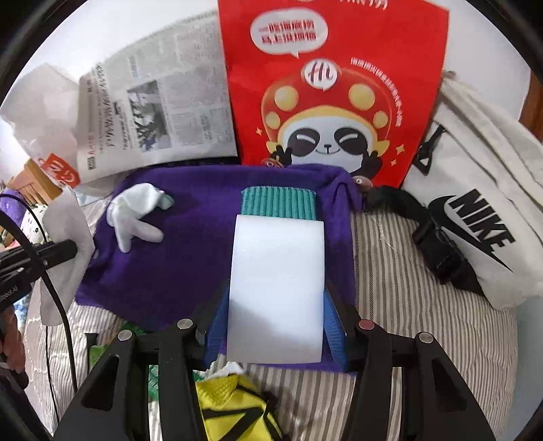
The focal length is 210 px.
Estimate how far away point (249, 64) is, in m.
0.17
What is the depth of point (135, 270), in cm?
21.6
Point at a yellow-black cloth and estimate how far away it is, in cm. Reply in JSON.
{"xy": [234, 404], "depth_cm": 12.1}
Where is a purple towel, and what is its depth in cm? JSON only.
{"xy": [190, 258], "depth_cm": 22.3}
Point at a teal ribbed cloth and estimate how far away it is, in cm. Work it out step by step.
Location: (278, 202)
Edges: (242, 199), (316, 204)
Size in the image = √((316 − 242)² + (204 − 199)²) = 74 px
Actual size ≈ 8.6 cm
Depth = focal length × actual size / size in the image = 210 × 8.6 / 74 = 24.4 cm
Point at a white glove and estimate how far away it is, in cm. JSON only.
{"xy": [136, 214], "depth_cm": 22.1}
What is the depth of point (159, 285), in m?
0.20
